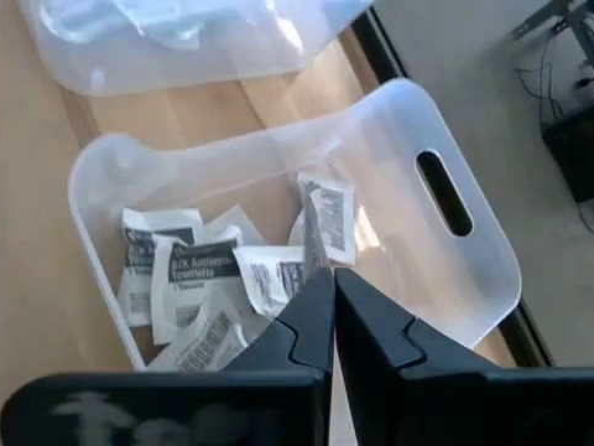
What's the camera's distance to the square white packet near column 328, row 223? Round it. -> 26 cm.
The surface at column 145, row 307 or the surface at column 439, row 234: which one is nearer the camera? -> The surface at column 145, row 307.
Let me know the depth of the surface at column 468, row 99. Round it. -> 205 cm.
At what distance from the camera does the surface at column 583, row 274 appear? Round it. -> 206 cm.
